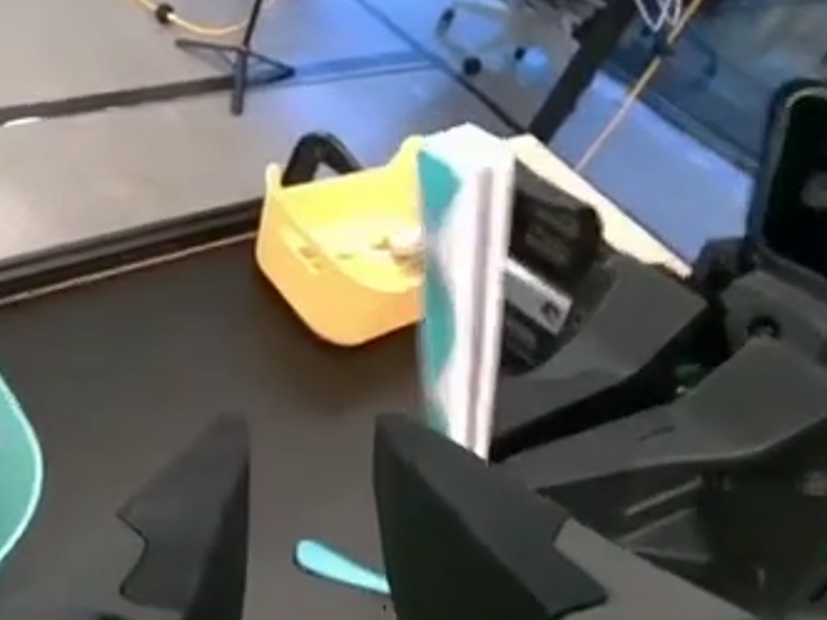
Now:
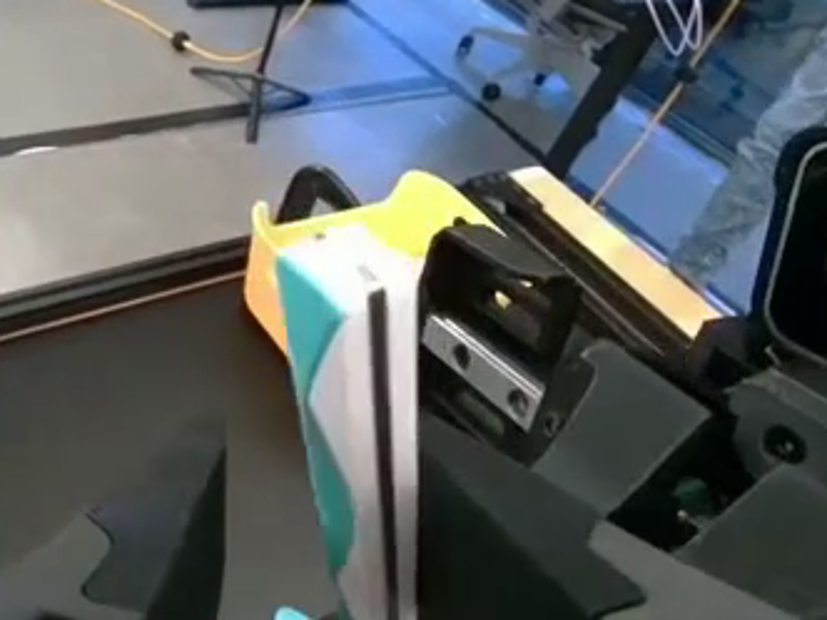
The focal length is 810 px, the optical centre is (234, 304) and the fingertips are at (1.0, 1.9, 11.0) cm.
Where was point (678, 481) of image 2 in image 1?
[679, 363]
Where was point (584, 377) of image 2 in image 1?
[606, 284]
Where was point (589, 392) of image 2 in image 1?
[609, 294]
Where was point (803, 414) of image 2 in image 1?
[779, 304]
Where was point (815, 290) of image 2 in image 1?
[794, 210]
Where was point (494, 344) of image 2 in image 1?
[530, 266]
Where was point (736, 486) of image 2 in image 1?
[722, 359]
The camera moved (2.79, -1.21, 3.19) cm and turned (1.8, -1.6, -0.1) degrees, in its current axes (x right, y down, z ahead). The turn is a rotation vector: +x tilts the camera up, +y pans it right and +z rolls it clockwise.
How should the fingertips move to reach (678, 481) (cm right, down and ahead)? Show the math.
In image 1: (679, 363)
Lens distortion: small
Without the rotation = (679, 363) rotated by (-1.8, 1.6, 0.1) degrees = (710, 391)
Disparity in y = 391 - 481 = -90 px
Pixels from centre = 391 - 304 = 87 px
Depth = (focal length * move down - pixels from centre * move ahead) / disparity = (810 * (-1.21) - 87 * 3.19) / (-90) = (-980.1 - 277.53) / (-90) = -1257.63 / (-90) = 14.0 cm
Right of the camera = (x - centre x) * depth / focal length = (678 - 234) * 14.0 / 810 = 7.7 cm
Down from the camera = (y - centre y) * depth / focal length = (481 - 304) * 14.0 / 810 = 3.1 cm
From the fingertips = (right, down, depth) - fingertips = (7.7, 3.1, 14.0) - (1.0, 1.9, 11.0) = (6.7, 1.2, 3.0) cm
Would closing now pinch that exact spot? no
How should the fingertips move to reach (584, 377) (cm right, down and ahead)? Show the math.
In image 1: (606, 284)
Lens distortion: small
Without the rotation = (606, 284) rotated by (-1.8, 1.6, 0.1) degrees = (634, 310)
Disparity in y = 310 - 377 = -67 px
Pixels from centre = 310 - 304 = 6 px
Depth = (focal length * move down - pixels from centre * move ahead) / disparity = (810 * (-1.21) - 6 * 3.19) / (-67) = (-980.1 - 19.14) / (-67) = -999.24 / (-67) = 14.9 cm
Right of the camera = (x - centre x) * depth / focal length = (584 - 234) * 14.9 / 810 = 6.4 cm
Down from the camera = (y - centre y) * depth / focal length = (377 - 304) * 14.9 / 810 = 1.3 cm
From the fingertips = (right, down, depth) - fingertips = (6.4, 1.3, 14.9) - (1.0, 1.9, 11.0) = (5.4, -0.6, 3.9) cm
Would closing now pinch that exact spot? no
